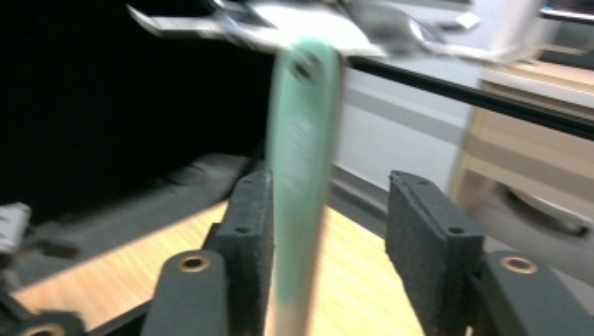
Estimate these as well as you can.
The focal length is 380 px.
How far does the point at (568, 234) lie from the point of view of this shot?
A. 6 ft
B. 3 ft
A
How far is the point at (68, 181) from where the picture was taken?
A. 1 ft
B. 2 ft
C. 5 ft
C
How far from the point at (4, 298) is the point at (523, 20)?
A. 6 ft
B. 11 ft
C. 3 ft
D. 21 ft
A
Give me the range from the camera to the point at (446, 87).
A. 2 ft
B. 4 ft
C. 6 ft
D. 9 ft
B
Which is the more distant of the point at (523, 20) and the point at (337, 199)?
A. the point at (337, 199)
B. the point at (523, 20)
A
